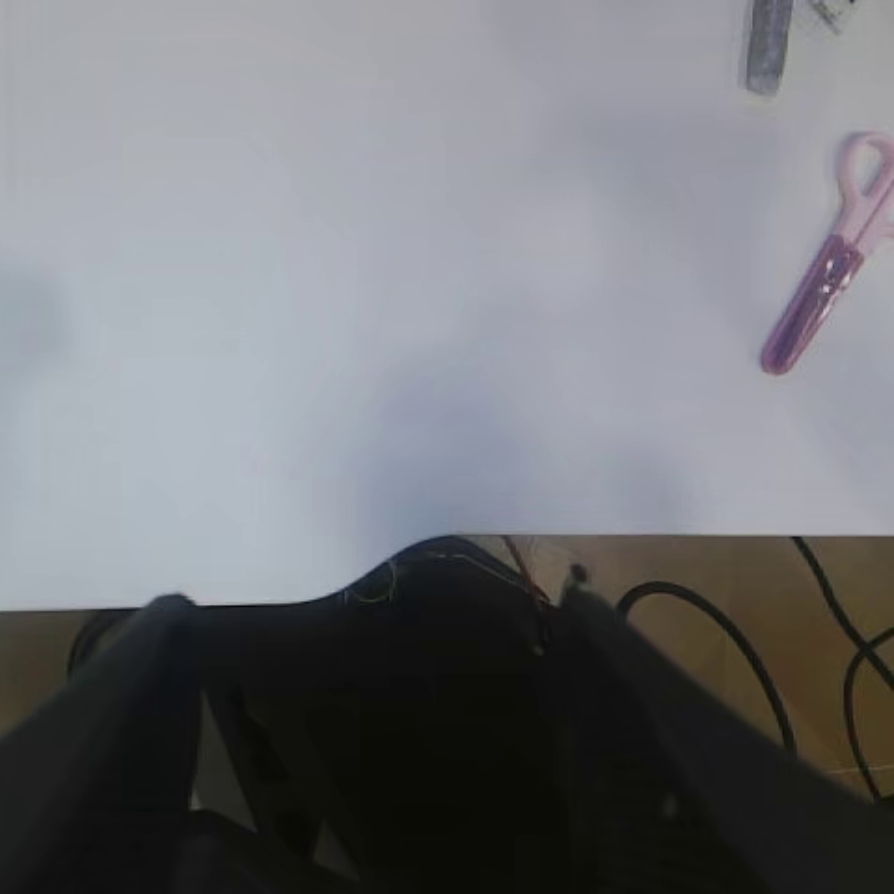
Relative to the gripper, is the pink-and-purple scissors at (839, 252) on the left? no
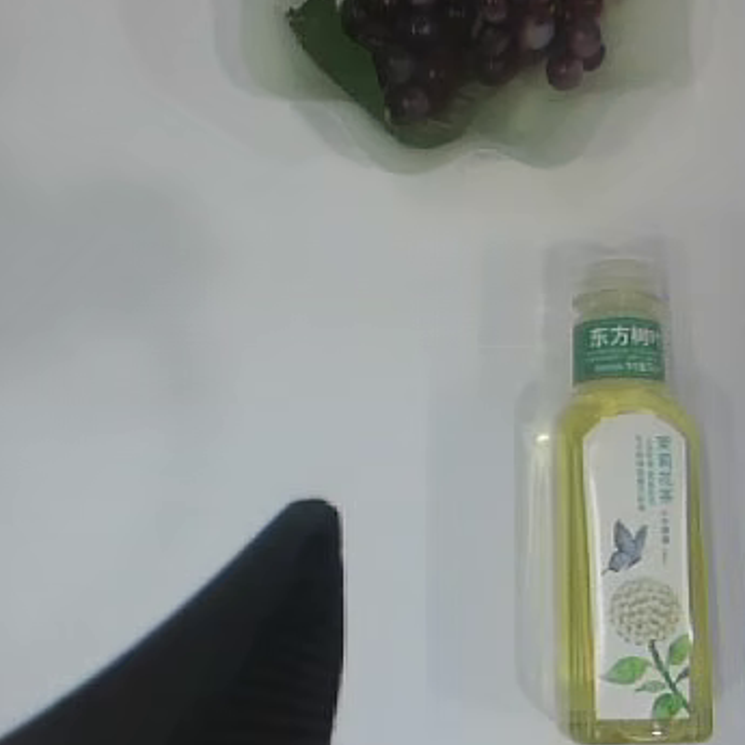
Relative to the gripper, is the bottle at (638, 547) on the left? no
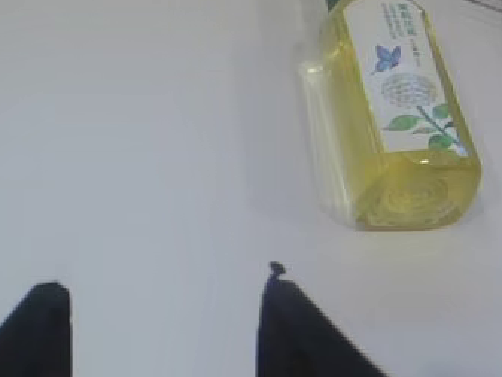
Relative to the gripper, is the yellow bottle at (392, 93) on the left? no
